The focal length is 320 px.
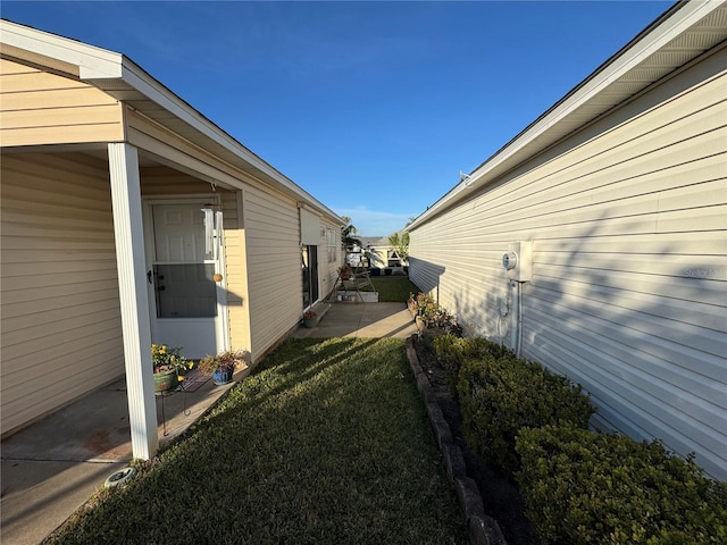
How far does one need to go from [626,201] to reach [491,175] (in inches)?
102

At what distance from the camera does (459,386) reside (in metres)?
2.91

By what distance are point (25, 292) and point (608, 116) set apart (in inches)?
212

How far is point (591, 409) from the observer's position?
2287mm

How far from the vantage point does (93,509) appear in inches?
84.4

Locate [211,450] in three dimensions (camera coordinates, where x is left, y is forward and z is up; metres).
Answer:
(1.32, 2.77, -1.55)

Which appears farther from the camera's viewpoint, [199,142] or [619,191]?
[199,142]

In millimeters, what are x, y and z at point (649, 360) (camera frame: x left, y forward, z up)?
(-1795, 2002, -553)

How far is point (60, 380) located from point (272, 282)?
3000 millimetres

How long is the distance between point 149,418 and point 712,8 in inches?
170

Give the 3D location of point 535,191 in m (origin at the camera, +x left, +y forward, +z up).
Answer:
(-1.93, 3.57, 0.91)

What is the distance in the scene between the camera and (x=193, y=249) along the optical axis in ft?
15.1

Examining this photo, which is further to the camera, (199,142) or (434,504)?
(199,142)

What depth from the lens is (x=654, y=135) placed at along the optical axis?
2014mm

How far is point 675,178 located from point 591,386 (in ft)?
5.32

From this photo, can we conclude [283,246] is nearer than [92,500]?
No

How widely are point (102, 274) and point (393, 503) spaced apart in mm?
4292

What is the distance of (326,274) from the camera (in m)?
11.8

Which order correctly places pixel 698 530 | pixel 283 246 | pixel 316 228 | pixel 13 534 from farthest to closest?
pixel 316 228, pixel 283 246, pixel 13 534, pixel 698 530

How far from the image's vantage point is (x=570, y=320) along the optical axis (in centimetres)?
283

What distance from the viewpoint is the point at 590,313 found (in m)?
2.57

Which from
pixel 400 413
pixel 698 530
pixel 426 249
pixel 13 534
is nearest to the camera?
pixel 698 530

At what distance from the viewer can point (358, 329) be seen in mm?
7129
